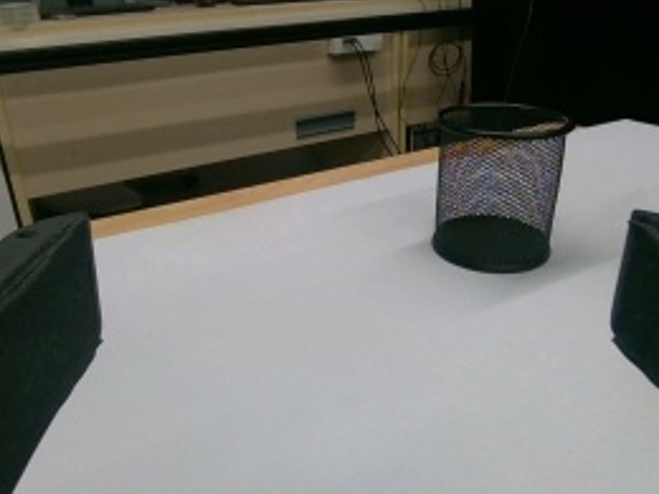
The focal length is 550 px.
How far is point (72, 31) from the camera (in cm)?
125.9
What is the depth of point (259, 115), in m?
1.611
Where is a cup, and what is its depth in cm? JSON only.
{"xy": [500, 138], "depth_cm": 33.5}
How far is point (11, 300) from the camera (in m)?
0.072
